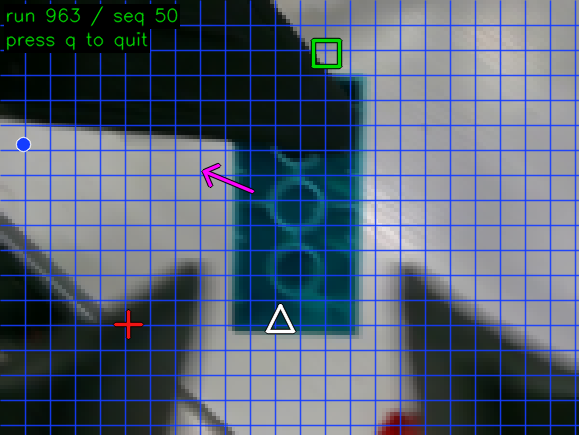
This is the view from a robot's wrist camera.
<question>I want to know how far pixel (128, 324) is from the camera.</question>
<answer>10.4 centimeters</answer>
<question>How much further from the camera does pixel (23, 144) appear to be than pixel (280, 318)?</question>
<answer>35.8 centimeters</answer>
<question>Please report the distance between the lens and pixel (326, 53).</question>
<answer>35.4 centimeters</answer>
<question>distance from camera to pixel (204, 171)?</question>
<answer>41.0 centimeters</answer>
